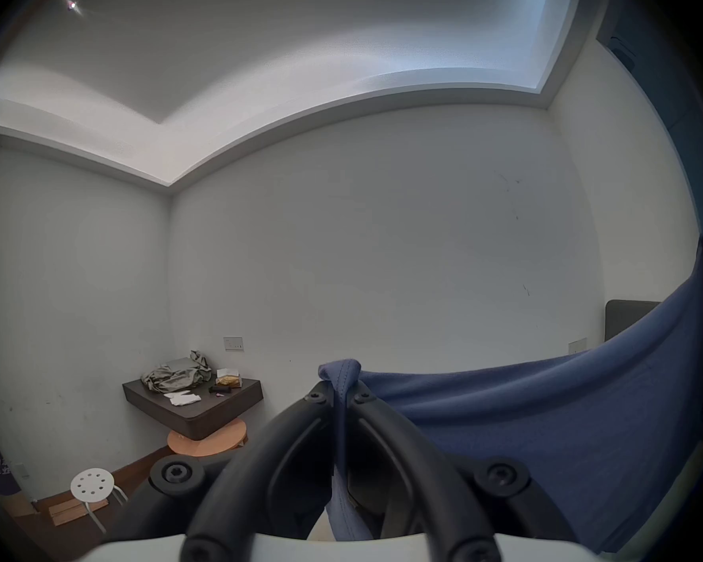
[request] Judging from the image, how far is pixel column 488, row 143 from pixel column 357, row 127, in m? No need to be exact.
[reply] around 0.8 m
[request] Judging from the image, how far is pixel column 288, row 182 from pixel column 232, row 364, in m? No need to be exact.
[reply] around 1.3 m
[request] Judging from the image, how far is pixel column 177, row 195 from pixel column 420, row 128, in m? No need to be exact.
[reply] around 2.1 m
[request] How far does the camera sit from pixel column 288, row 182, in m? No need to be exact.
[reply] around 1.3 m
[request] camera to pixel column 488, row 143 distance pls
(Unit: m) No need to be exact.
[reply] around 1.0 m
